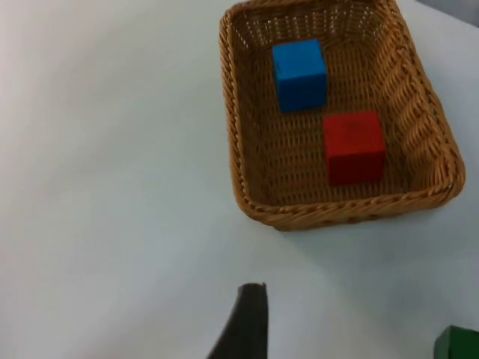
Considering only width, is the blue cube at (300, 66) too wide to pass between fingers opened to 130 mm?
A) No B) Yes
A
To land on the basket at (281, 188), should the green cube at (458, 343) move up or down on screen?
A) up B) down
A
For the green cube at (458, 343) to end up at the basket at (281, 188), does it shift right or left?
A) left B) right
A
